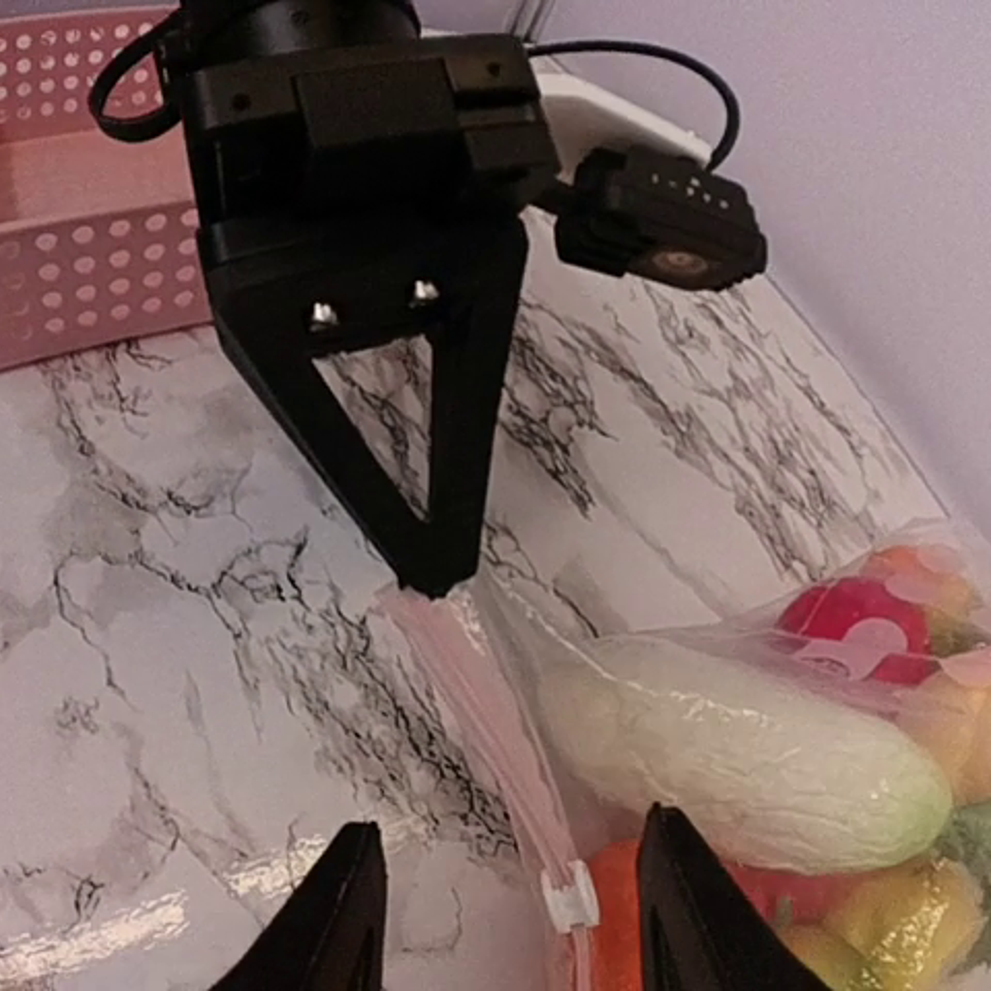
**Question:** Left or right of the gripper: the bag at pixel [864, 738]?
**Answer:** right

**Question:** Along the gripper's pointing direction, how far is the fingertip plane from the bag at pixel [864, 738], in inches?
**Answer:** 2.0 inches

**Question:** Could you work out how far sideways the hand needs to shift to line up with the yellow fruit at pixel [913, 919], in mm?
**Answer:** right 117 millimeters

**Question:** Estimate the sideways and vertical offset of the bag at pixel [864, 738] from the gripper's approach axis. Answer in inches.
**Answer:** right 3.6 inches / down 1.5 inches

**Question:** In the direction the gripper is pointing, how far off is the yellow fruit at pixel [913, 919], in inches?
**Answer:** 0.8 inches

